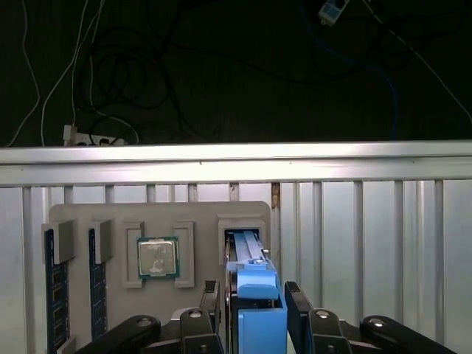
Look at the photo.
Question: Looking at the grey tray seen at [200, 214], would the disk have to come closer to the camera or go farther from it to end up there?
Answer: farther

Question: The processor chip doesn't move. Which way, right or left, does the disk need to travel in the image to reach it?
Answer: left

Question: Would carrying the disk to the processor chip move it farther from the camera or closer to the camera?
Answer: farther

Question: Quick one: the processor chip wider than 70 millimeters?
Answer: Nope

